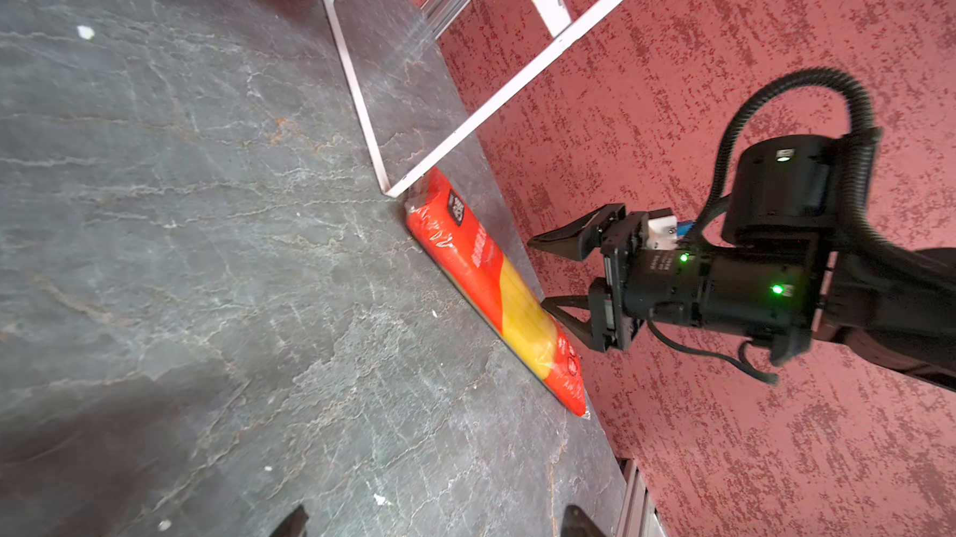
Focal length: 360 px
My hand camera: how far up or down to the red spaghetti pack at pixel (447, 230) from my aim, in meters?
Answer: up: 0.015 m
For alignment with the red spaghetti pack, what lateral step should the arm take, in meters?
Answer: right: 0.014 m
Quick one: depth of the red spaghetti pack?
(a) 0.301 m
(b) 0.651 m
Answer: (a) 0.301 m
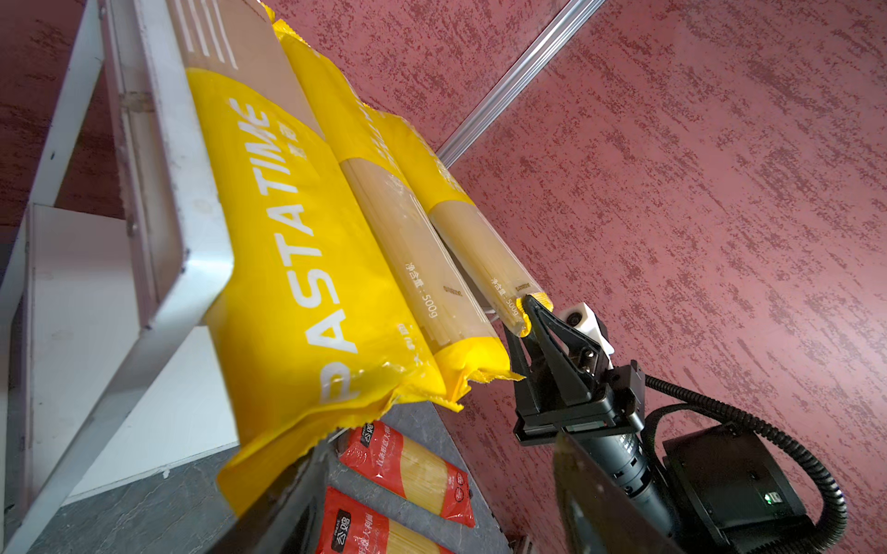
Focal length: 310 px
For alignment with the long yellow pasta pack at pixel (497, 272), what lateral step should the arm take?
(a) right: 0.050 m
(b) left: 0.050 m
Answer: (a) right: 0.050 m
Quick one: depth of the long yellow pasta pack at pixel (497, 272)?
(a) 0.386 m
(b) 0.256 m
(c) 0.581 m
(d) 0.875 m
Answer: (b) 0.256 m
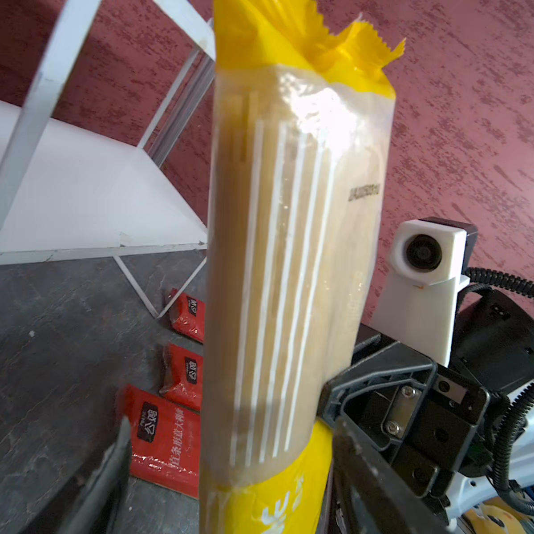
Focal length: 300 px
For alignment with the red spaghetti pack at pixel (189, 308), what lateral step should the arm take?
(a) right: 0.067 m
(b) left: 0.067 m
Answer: (b) left: 0.067 m
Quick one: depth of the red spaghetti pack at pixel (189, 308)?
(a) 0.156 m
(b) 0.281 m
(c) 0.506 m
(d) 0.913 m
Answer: (c) 0.506 m
